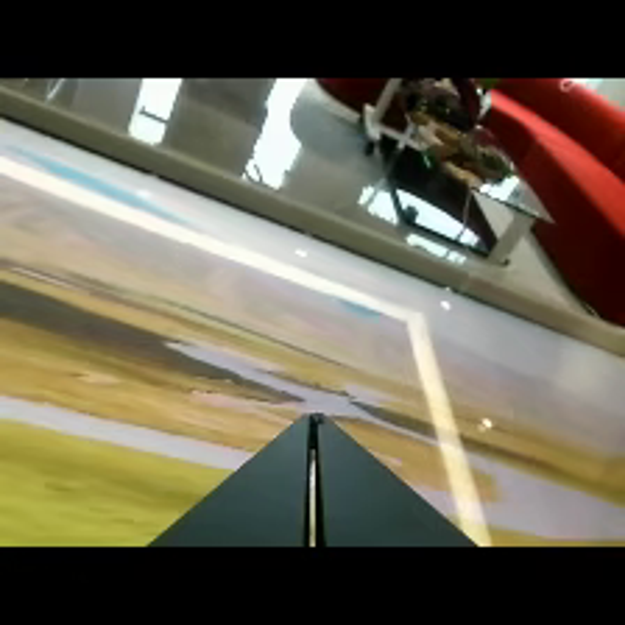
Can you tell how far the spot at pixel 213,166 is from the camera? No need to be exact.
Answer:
113 centimetres
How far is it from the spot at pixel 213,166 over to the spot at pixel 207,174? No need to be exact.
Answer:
12 centimetres
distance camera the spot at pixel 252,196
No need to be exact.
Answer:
104 centimetres
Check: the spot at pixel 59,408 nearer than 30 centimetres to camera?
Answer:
No
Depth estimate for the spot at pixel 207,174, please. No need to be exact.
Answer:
102 centimetres
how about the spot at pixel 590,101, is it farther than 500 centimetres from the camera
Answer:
No
